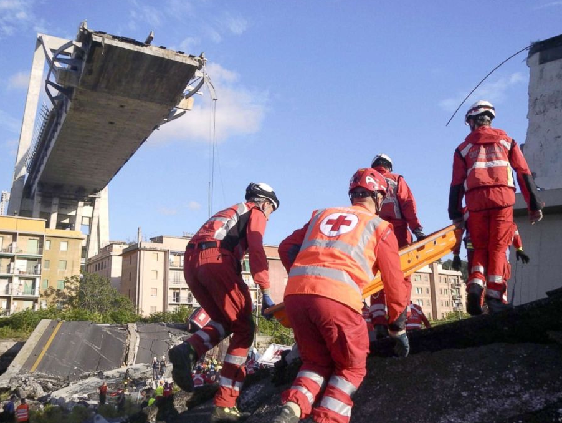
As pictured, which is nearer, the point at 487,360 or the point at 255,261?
the point at 487,360

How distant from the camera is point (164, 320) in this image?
142 feet

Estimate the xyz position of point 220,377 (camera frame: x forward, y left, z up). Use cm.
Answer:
(427, 49, -132)

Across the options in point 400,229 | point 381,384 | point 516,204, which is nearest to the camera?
point 381,384

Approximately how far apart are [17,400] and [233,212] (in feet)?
58.0

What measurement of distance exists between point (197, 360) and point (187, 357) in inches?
8.0

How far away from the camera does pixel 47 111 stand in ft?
159

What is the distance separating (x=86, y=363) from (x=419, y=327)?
21891 mm

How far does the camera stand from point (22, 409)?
12.2 meters

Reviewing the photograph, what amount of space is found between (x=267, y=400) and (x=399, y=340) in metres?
1.40

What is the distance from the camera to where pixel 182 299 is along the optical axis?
63833 millimetres

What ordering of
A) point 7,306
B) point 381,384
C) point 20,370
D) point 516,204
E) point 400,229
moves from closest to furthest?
point 381,384 → point 400,229 → point 516,204 → point 20,370 → point 7,306

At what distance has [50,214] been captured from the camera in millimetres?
62997

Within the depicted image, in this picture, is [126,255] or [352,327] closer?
[352,327]

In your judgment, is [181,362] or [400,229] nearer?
[181,362]

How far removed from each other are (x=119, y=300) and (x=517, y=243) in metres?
49.5

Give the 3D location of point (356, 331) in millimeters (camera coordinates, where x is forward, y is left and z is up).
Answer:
(2986, -419, -670)

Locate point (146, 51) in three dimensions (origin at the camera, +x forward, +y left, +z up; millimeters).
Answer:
(36200, 9134, 10819)

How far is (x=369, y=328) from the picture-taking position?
5.15 meters

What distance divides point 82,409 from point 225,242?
11.1 meters

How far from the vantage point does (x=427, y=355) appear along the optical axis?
3854 millimetres

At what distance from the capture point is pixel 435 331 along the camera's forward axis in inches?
159

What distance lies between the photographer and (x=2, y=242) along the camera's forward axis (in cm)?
5357
